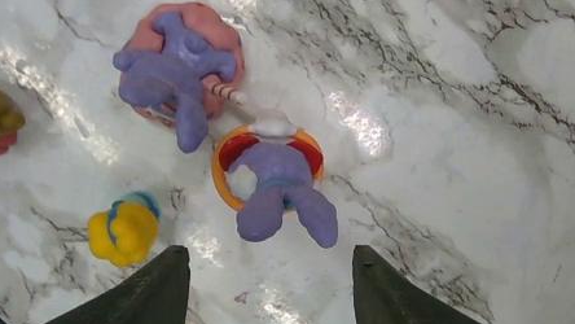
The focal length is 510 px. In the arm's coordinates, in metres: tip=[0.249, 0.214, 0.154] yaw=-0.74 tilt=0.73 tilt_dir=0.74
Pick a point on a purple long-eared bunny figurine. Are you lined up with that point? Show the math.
Purple long-eared bunny figurine: pixel (270, 175)
Where the gripper would land if it went straight down: (265, 231)
Gap right in the picture ≈ 0.003 m
Gap up in the picture ≈ 0.016 m
Picture right, in the arm's axes = (cos(yaw), sin(yaw)) = (cos(-0.74), sin(-0.74)) = (0.738, -0.674)
Picture up, in the arm's axes = (-sin(yaw), cos(yaw)) = (0.674, 0.738)
Move = gap right × picture right + gap up × picture up = 0.003 × (0.738, -0.674) + 0.016 × (0.674, 0.738) = (0.013, 0.010) m
Target = tip + move = (0.249, 0.214) + (0.013, 0.010) = (0.262, 0.224) m
Distance to move = √(0.013² + 0.010²) = 0.016 m
Lined up (within 0.02 m)? 0.016 < 0.02, so yes
